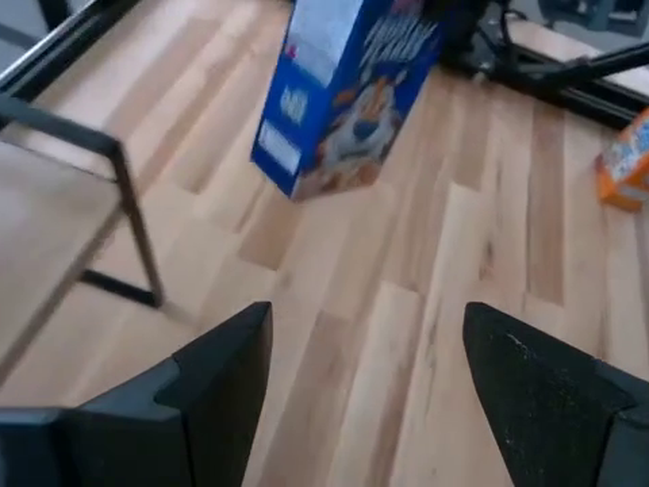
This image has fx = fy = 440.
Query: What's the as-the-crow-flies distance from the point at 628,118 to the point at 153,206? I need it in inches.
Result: Approx. 23 inches.
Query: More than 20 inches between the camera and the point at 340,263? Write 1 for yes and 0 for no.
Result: 0
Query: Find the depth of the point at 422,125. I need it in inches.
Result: Approx. 20 inches.
